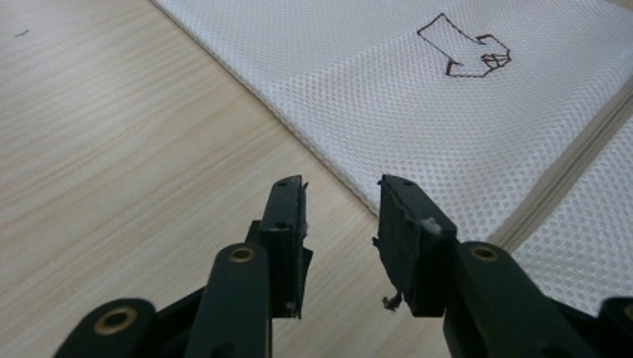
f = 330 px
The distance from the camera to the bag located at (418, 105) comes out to 20.1 cm.
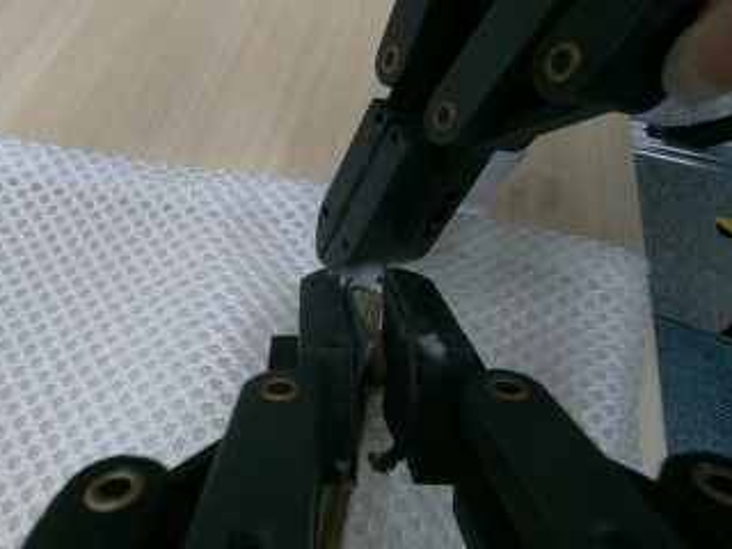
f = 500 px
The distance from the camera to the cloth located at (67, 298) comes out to 11.3 cm.
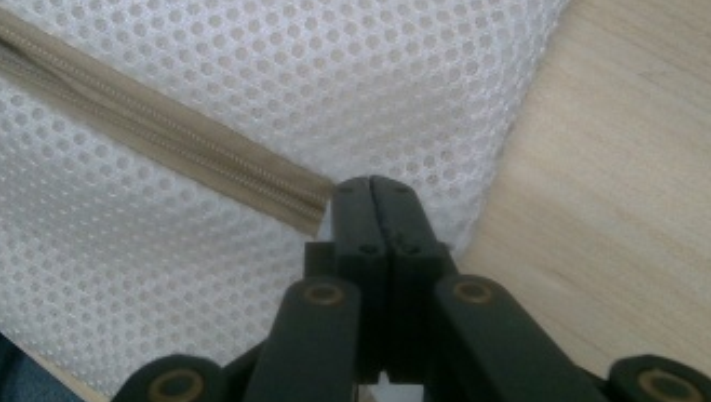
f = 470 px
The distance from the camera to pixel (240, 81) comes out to 11.2 cm.
